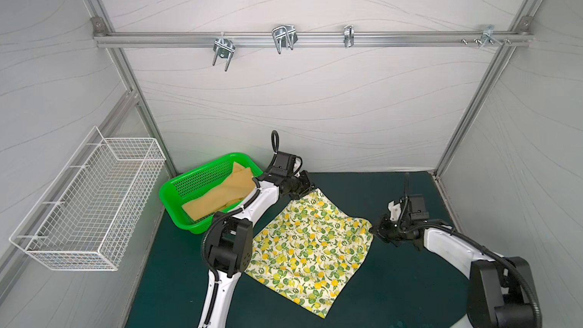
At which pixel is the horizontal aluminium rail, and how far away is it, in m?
(303, 39), 0.819 m
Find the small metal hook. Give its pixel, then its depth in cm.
(348, 39), 80.0 cm
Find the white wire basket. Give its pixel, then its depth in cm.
(90, 214), 70.2 cm
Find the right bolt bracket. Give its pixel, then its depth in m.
(487, 35), 0.786 m
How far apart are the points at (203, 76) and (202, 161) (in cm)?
36.3
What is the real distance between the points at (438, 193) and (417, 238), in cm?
59.4
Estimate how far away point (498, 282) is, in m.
0.472
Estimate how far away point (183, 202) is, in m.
1.124
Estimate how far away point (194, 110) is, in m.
1.025
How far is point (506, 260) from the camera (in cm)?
50.2
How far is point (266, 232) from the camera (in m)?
1.044
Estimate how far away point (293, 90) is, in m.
0.960
